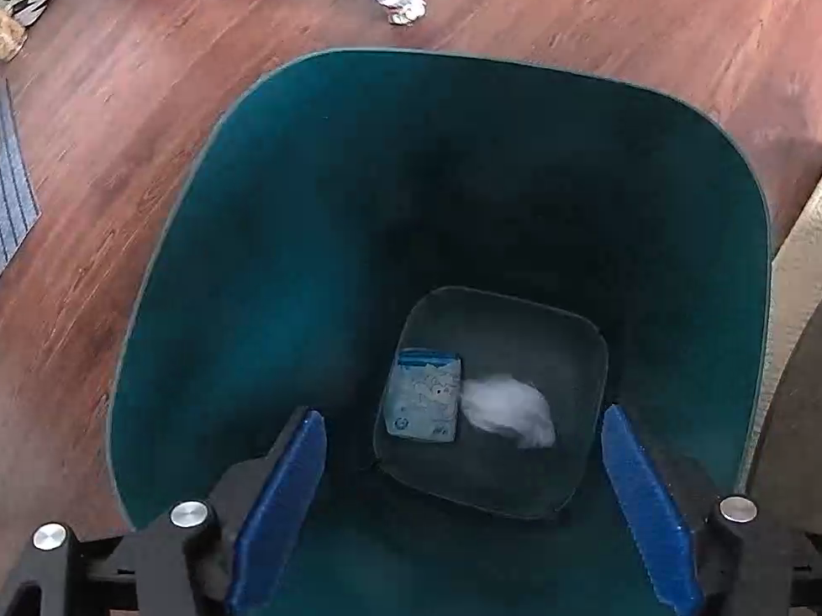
[request] Report the depth value at the flat blue-and-white tissue packet seen at x=424, y=394. (in metres) Return JSON.
[reply] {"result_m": 0.411}
[request] Set the gripper width for the flat blue-and-white tissue packet seen at x=424, y=394: how wide is it in metres? Return JSON.
[reply] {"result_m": 0.064}
[request] How long is the crumpled white paper wad seen at x=511, y=409 in actual size in metres? Return JSON.
[reply] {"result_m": 0.082}
[request] width of the crumpled white paper wad seen at x=511, y=409 in metres? Return JSON.
[reply] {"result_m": 0.046}
[request] Which is closer to where the photo was taken from, the crumpled white paper wad seen at x=511, y=409 or the deep teal plastic trash bin seen at x=263, y=245? Return JSON.
[reply] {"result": "deep teal plastic trash bin"}
